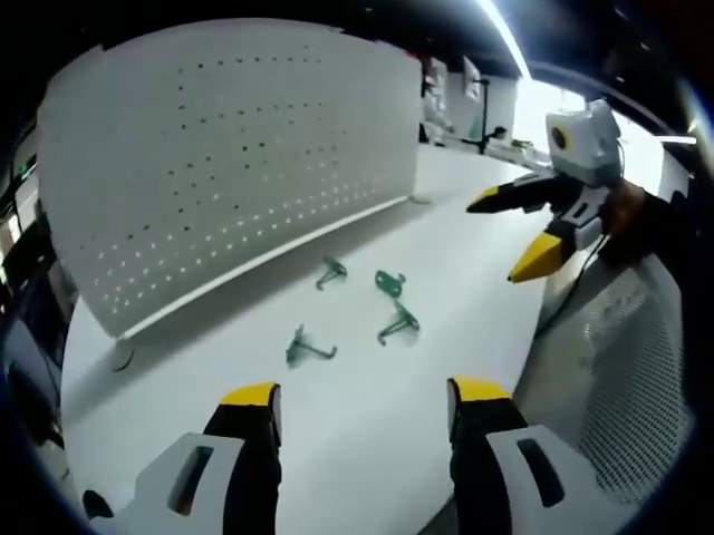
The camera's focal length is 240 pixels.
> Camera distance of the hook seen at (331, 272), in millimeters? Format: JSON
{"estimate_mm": 330}
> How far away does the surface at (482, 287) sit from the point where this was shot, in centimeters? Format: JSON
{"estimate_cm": 30.6}
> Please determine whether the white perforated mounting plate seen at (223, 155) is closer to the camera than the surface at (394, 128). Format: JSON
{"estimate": true}
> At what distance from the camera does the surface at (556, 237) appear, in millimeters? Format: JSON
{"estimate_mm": 128}
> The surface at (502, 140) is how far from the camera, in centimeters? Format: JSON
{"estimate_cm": 304.8}
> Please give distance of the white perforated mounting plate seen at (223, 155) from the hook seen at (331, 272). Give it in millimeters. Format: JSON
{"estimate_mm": 220}
